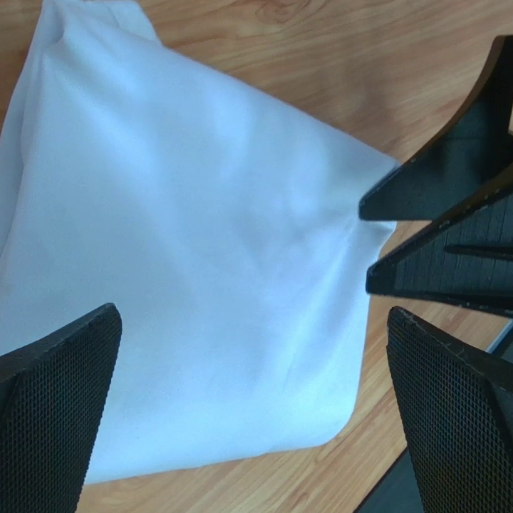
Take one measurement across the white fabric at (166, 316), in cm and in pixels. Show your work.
Actual size ~ 18.6 cm
Endpoints: (131, 475), (221, 74)
Apparent size = sqrt((221 - 131)**2 + (475 - 74)**2) = 411 px
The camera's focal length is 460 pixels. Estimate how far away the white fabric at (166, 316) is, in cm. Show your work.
Distance from the camera = focal length * actual size / apparent size = 460 * 18.6 / 411 = 20.8 cm
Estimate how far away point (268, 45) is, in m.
0.258
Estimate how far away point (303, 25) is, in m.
0.273
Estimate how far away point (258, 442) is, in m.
0.240
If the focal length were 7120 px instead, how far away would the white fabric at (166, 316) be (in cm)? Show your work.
Distance from the camera = focal length * actual size / apparent size = 7120 * 18.6 / 411 = 322.2 cm
